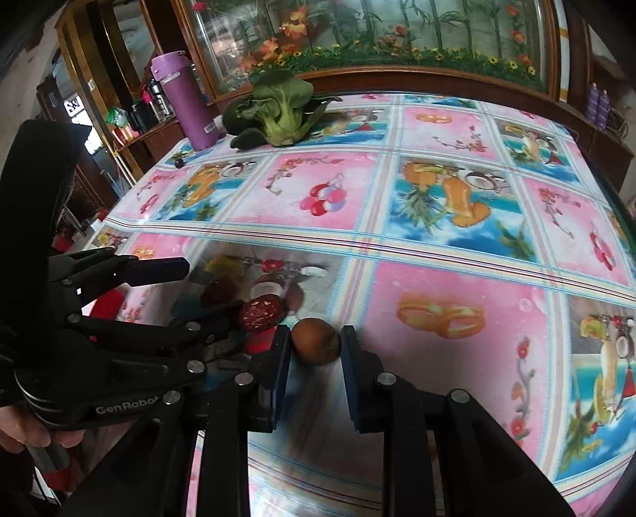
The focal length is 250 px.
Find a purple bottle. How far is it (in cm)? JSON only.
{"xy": [197, 131], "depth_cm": 37.2}
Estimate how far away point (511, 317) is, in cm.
11.1
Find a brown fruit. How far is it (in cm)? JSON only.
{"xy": [314, 338], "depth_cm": 11.3}
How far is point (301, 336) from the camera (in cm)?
11.4
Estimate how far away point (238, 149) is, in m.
0.338
